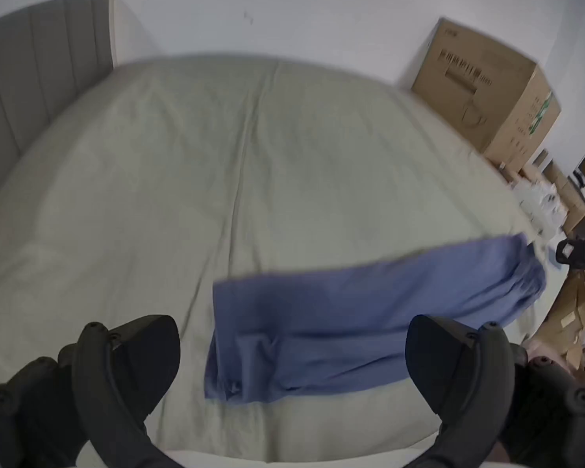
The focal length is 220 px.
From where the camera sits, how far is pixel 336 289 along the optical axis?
9.61 inches

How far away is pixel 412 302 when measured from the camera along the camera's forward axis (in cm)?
24.9

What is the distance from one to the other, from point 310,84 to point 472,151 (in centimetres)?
68.1

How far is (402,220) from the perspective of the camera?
1.073 feet

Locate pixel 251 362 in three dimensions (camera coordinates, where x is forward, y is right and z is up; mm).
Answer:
(185, -38, -120)

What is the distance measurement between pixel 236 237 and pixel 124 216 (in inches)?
6.08

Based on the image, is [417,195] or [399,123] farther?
[399,123]

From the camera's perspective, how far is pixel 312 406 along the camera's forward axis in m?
0.171

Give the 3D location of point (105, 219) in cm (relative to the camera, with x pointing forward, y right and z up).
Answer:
(22.5, -24.4, 1.4)

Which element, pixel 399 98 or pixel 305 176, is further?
pixel 399 98

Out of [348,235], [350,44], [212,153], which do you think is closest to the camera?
[348,235]

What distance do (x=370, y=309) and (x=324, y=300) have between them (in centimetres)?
5.5

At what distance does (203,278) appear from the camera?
221mm

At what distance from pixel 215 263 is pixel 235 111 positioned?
34.5 cm

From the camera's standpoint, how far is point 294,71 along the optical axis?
67.2 cm

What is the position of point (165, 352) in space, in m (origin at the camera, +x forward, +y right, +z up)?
(0.074, -0.051, -0.050)

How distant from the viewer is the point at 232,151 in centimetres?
33.6

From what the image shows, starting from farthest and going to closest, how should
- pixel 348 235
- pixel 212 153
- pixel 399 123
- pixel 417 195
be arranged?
pixel 399 123 → pixel 417 195 → pixel 212 153 → pixel 348 235

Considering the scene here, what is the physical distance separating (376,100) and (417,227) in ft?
1.893

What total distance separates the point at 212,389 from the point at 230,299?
0.091m

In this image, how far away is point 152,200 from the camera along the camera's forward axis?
257 mm

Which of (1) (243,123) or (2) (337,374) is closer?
(2) (337,374)

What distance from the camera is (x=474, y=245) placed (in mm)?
335
